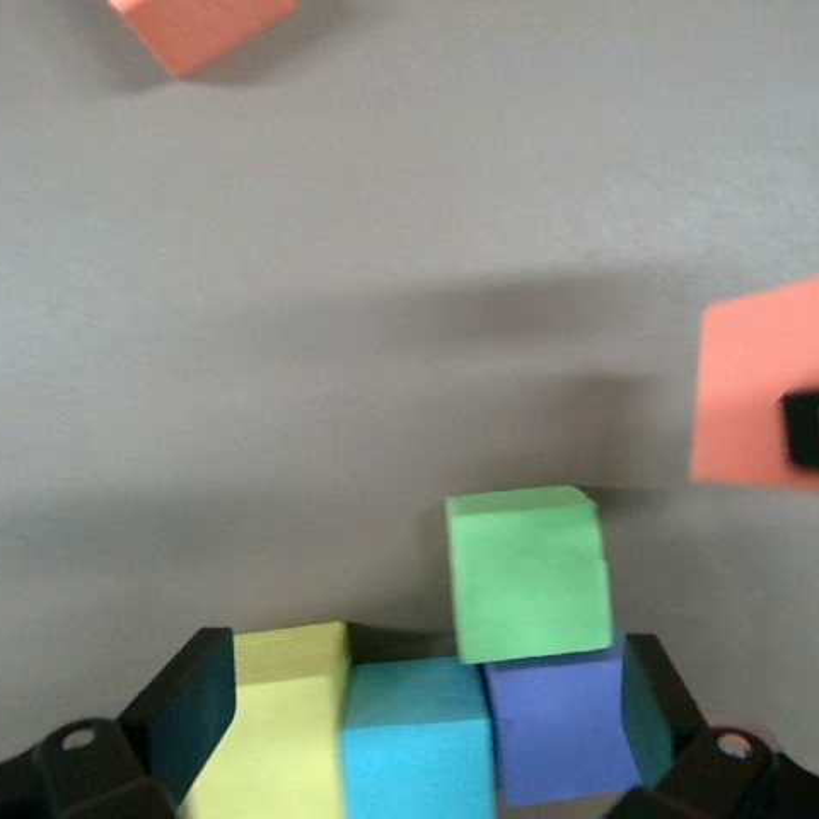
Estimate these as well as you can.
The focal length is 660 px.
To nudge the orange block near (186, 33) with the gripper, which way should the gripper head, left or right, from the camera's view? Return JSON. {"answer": "left"}
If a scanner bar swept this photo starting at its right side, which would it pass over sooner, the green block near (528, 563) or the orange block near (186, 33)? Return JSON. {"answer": "the green block"}
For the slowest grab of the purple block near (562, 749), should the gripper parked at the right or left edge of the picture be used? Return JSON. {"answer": "left"}
